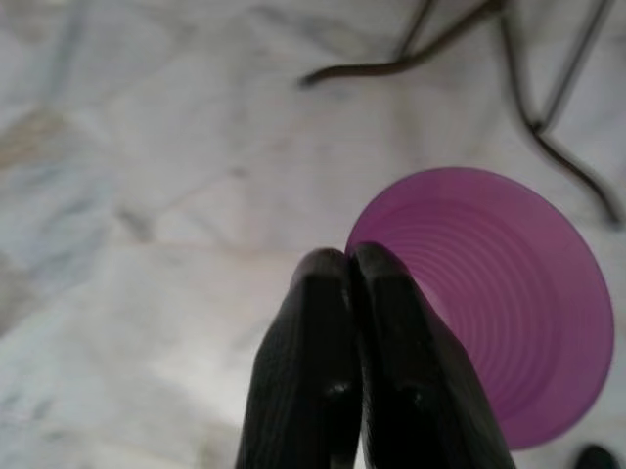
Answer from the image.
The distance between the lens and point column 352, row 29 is 845 millimetres.
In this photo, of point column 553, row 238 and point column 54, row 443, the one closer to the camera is point column 553, row 238.
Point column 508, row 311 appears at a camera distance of 133 millimetres.
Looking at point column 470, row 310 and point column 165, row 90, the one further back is point column 165, row 90.
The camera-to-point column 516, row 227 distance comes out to 125 millimetres.
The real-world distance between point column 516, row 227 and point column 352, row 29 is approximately 842 millimetres.
